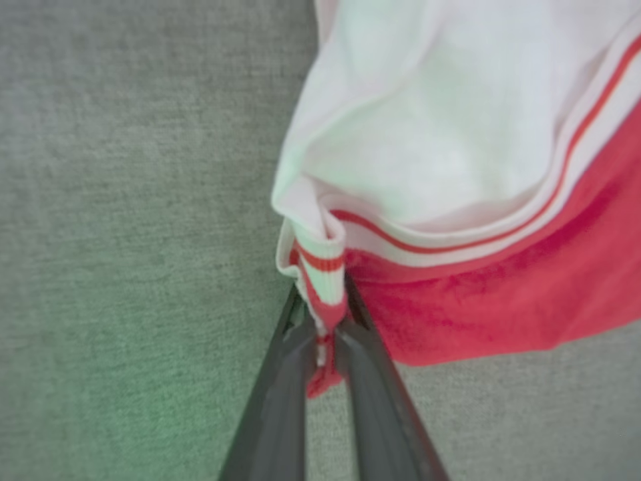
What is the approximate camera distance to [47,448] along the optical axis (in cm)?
8.7

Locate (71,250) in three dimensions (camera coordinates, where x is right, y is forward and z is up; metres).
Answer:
(-0.059, 0.078, -0.002)

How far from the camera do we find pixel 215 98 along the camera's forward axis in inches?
2.93

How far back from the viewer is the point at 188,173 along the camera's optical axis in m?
0.077

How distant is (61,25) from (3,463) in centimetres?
11.5

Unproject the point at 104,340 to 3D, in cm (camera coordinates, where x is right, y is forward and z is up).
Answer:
(-5.4, 8.2, -2.5)

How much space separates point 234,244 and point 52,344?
53 millimetres

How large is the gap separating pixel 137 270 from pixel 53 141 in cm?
3.5

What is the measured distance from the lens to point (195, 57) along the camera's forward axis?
7.3cm

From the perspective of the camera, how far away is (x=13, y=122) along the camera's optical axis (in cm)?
7.3

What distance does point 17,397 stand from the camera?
0.084 m

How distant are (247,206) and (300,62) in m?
0.036

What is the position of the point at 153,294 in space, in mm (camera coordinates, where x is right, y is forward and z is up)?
(-41, 81, -13)

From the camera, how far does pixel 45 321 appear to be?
80 millimetres

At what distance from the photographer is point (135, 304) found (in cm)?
8.1

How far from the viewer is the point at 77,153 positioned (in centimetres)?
7.5

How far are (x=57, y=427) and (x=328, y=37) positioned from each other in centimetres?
12.1

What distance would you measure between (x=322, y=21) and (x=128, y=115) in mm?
50
